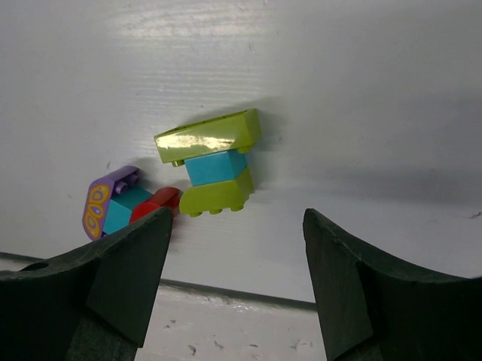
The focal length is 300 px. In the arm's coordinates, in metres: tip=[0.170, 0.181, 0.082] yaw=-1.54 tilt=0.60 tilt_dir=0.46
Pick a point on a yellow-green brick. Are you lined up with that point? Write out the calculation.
Yellow-green brick: pixel (236, 131)
Where the gripper would land if it went straight down: (268, 172)
Offset right in the image ≈ -0.013 m
Offset up in the image ≈ 0.034 m
Image right, in the arm's axes = (cos(yaw), sin(yaw)) = (cos(-1.54), sin(-1.54)) = (0.031, -1.000)
Image up, in the arm's axes = (-sin(yaw), cos(yaw)) = (1.000, 0.031)
Move = offset right × image right + offset up × image up = -0.013 × (0.031, -1.000) + 0.034 × (1.000, 0.031) = (0.034, 0.014) m
New position = tip + move = (0.170, 0.181) + (0.034, 0.014) = (0.204, 0.195) m
Distance to move = √(0.034² + 0.014²) = 0.037 m
Lined up (within 0.02 m)? 0.037 ≥ 0.02, so no
